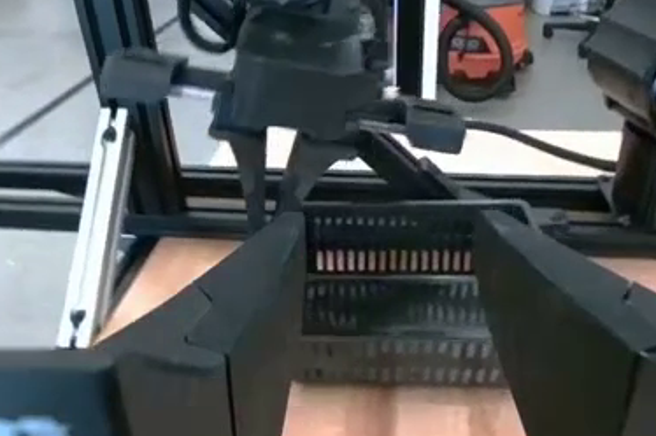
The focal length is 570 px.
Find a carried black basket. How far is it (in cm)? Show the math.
Position in the image: (363, 296)
Endpoints: (400, 203), (400, 384)
Size in the image = 384 − 203 = 181 px
Physical size ≈ 10.3 cm
Depth = focal length × physical size ÷ size in the image = 570 × 10.3 ÷ 181 = 32.4 cm
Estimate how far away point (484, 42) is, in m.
2.492
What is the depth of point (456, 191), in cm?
36.0
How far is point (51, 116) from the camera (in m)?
2.357
